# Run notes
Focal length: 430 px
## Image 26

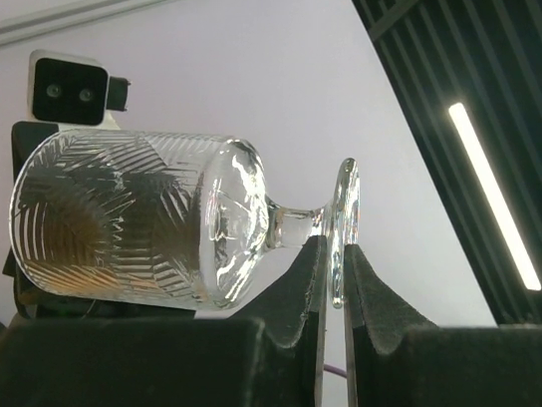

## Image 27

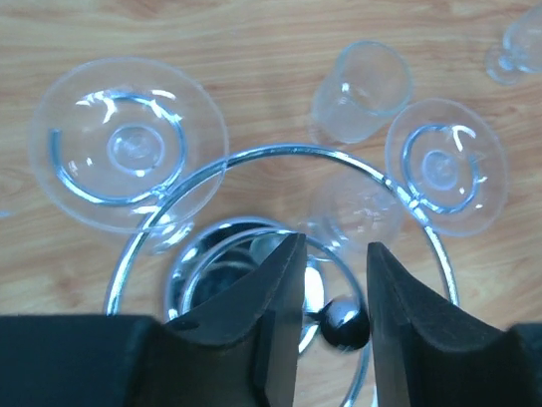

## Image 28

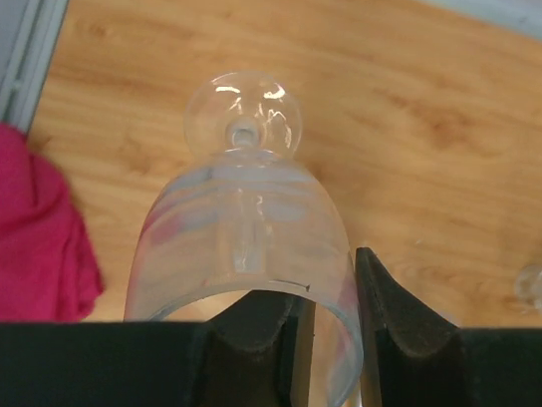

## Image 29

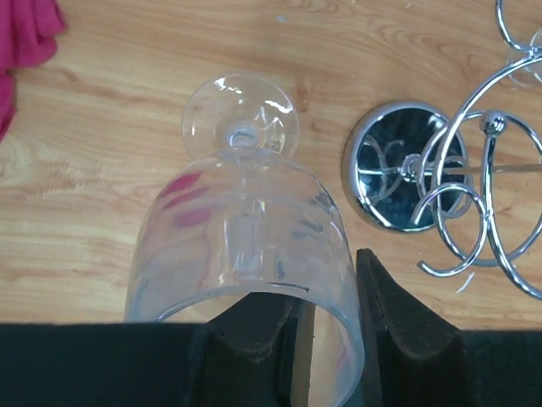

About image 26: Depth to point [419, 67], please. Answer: Point [419, 67] has a depth from the camera of 9.3 ft.
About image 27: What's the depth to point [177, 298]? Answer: Looking through the camera, point [177, 298] is about 1.3 ft away.
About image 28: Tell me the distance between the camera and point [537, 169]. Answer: Point [537, 169] appears at a camera distance of 1.6 ft.
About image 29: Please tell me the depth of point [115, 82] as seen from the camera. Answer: The z-distance from the camera to point [115, 82] is 1.4 ft.
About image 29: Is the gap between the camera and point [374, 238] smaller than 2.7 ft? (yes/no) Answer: yes
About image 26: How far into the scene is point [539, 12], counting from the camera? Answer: The z-distance from the camera to point [539, 12] is 6.3 ft.
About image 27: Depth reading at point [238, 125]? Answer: Point [238, 125] is at a depth of 1.4 ft.
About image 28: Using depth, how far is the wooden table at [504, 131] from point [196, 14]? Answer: The vector from the wooden table at [504, 131] to point [196, 14] has a length of 1.3 ft.
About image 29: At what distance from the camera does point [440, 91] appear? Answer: Point [440, 91] is at a depth of 1.5 ft.
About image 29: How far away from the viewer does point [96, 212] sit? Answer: The distance from the camera to point [96, 212] is 1.4 ft.
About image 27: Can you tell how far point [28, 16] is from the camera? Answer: The distance from the camera to point [28, 16] comes out to 1.4 ft.
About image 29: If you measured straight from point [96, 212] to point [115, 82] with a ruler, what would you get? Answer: Measured point to point, point [96, 212] and point [115, 82] are 0.4 ft apart.
